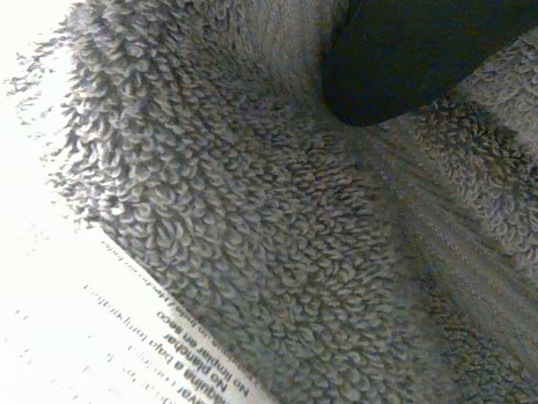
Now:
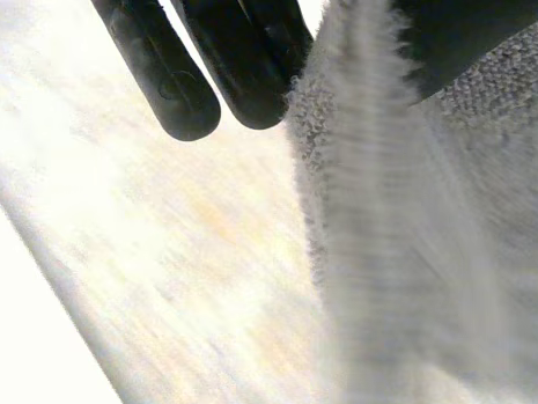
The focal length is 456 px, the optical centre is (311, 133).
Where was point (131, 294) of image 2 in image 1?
out of view
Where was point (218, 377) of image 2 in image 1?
out of view
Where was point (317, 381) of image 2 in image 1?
out of view
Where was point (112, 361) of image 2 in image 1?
out of view
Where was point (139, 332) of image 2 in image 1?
out of view
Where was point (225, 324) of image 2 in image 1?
out of view
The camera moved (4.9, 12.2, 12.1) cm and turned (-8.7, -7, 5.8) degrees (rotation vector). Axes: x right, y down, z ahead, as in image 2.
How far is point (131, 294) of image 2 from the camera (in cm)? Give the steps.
In image 1: out of view, so can't triangulate
Estimated depth ~ 57.9 cm
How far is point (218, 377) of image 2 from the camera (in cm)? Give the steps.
In image 1: out of view, so can't triangulate
Estimated depth ~ 53.1 cm
